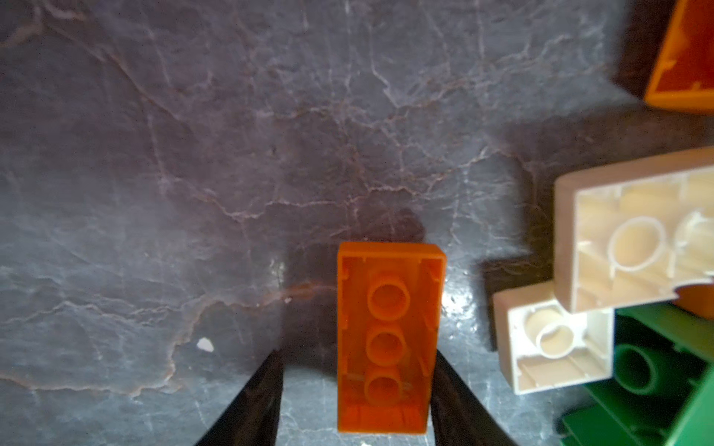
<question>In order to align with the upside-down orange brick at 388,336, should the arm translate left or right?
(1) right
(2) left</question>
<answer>(1)</answer>
